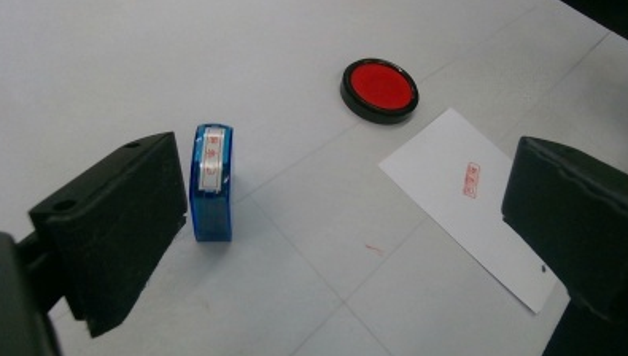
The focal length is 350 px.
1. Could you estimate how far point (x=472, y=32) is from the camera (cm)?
39.9 cm
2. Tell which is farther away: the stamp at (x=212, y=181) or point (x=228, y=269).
point (x=228, y=269)
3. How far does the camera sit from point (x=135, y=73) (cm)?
26.7 cm
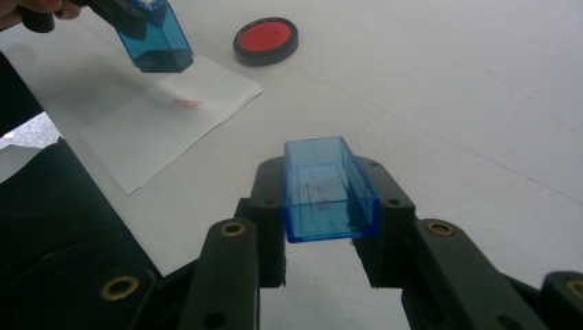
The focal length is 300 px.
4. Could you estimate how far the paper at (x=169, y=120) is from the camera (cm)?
27.8 cm
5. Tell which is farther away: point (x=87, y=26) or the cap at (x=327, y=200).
point (x=87, y=26)
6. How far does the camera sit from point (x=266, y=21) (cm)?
32.7 cm
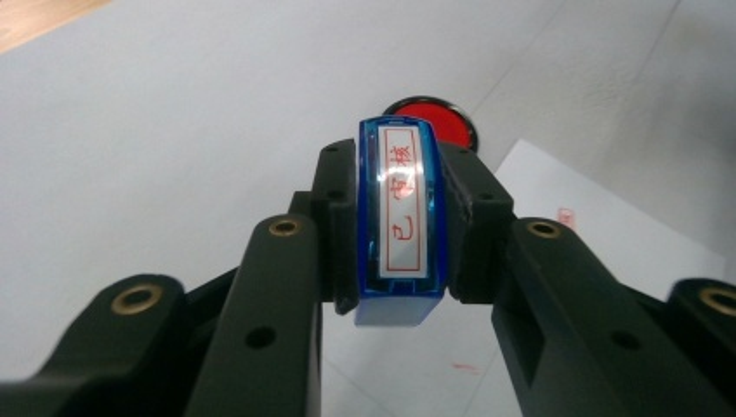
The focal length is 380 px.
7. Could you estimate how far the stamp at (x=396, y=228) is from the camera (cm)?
8.9 cm
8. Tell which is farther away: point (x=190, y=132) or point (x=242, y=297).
point (x=190, y=132)
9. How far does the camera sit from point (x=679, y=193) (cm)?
26.2 cm
